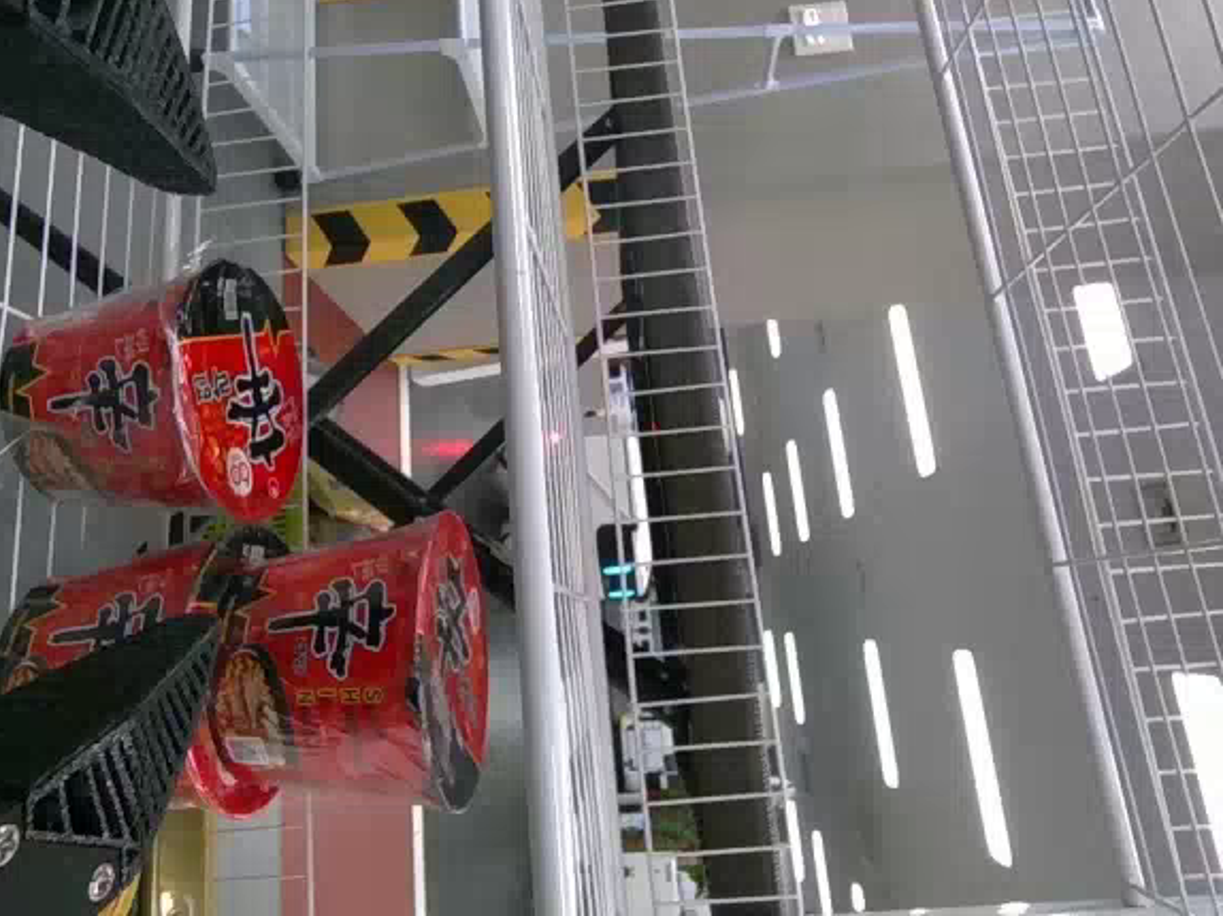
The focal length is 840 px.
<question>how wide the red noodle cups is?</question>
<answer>10.7 cm.</answer>
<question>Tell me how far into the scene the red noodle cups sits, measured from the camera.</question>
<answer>37.7 cm.</answer>
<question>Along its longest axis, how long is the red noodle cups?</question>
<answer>15.1 cm.</answer>
